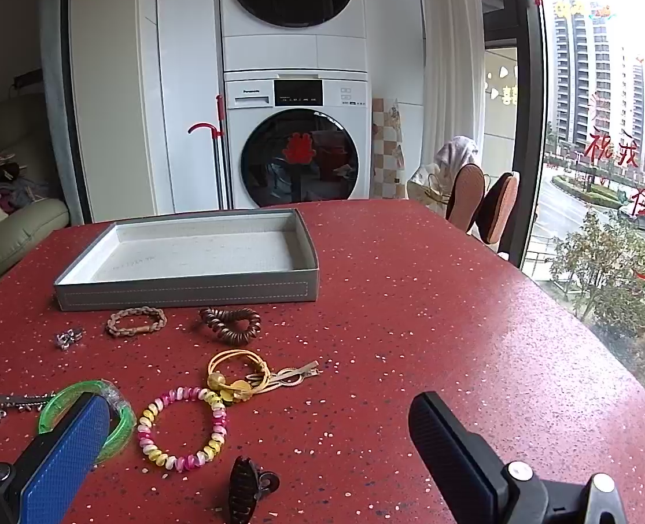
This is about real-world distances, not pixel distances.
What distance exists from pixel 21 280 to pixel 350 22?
1.446 meters

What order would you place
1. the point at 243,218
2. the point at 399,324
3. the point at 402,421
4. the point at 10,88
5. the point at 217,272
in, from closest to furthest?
the point at 402,421, the point at 399,324, the point at 217,272, the point at 243,218, the point at 10,88

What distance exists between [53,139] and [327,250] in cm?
115.6

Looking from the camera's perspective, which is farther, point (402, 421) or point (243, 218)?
point (243, 218)

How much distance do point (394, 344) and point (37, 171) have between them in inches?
63.04

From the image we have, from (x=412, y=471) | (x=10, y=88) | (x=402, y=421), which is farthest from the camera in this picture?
(x=10, y=88)

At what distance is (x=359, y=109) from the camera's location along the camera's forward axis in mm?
1407

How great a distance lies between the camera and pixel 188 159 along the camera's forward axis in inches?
55.11

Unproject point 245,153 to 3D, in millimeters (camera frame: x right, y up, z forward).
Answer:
(-302, 450, 1394)

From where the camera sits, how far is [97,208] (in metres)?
1.101

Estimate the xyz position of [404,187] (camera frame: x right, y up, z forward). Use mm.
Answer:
(391, 353, 1632)

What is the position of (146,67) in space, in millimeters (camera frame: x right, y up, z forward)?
(-573, 701, 997)

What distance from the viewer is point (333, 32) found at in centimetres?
124.1

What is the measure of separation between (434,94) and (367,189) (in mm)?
524

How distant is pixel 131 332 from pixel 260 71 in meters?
1.281

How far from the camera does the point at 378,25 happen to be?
139.6 cm

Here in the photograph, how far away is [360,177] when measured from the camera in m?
1.530

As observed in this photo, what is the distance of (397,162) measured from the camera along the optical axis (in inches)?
62.38

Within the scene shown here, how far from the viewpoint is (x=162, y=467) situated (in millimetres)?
176

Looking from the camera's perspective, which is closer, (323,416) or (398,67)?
(323,416)

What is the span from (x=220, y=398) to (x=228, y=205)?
116.5 cm

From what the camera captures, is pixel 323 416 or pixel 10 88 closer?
pixel 323 416

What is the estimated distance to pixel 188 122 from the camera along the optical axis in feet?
4.357
